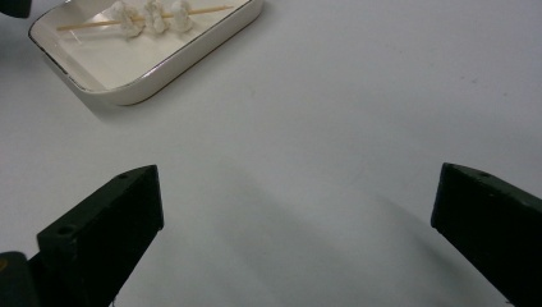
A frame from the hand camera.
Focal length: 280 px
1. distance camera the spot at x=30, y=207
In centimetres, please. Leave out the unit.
14.1
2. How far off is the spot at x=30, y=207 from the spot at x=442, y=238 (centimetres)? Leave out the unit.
19.1
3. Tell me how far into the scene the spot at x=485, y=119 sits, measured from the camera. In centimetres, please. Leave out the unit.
12.9
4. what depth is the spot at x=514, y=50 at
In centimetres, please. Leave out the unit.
15.1
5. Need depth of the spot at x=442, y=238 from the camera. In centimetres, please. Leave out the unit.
10.4
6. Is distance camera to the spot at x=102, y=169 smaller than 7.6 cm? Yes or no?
no
